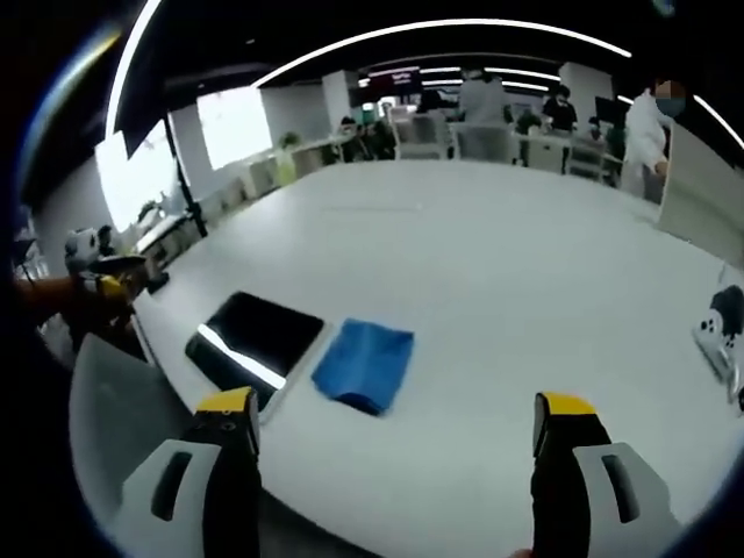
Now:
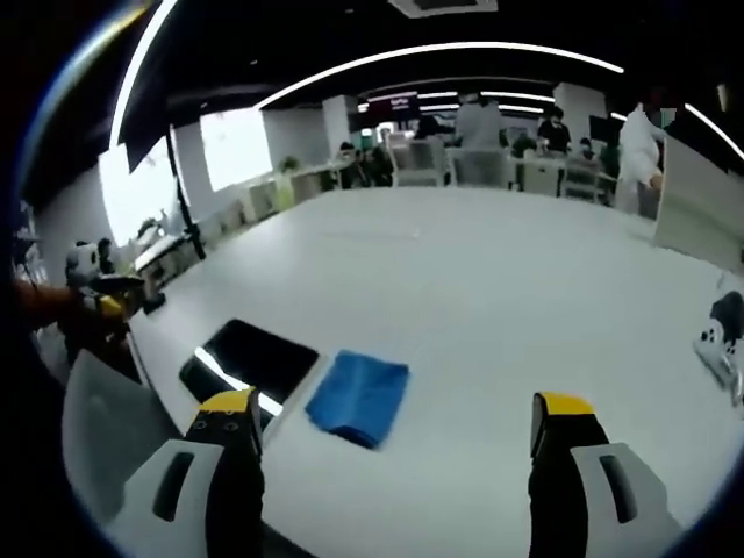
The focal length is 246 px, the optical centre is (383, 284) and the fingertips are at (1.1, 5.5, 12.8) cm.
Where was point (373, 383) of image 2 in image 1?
[381, 350]
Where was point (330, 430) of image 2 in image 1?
[336, 398]
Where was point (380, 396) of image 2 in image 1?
[386, 363]
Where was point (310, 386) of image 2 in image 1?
[316, 355]
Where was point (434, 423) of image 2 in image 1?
[439, 390]
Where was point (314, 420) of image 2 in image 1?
[320, 388]
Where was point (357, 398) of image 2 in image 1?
[363, 365]
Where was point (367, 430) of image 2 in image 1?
[373, 397]
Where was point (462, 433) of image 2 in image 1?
[466, 400]
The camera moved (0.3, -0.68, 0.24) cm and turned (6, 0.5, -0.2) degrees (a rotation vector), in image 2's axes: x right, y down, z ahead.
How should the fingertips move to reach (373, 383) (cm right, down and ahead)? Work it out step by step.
In image 1: (381, 350)
Lens distortion: small
Corrected for the turn = (381, 350) rotated by (-6, -0.5, 0.2) degrees = (378, 379)
Disparity in x = 378 − 373 = 5 px, too small to triangulate
Estimated depth ≈ 24.0 cm
Right of the camera ≈ -1.0 cm
Down from the camera ≈ 10.3 cm
Offset = (right, down, depth) − fingertips = (-1.0, 10.3, 24.0) − (1.1, 5.5, 12.8) = (-2.1, 4.8, 11.2) cm
Between the fingers? no
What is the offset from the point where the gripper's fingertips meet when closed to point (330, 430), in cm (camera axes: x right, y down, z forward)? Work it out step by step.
In image 1: (336, 398)
Lens distortion: too large to triangulate
Estimated depth ≈ 20.3 cm
Right of the camera ≈ -5.1 cm
Down from the camera ≈ 14.2 cm
Offset = (right, down, depth) − fingertips = (-5.1, 14.2, 20.3) − (1.1, 5.5, 12.8) = (-6.2, 8.7, 7.5) cm
Between the fingers? no
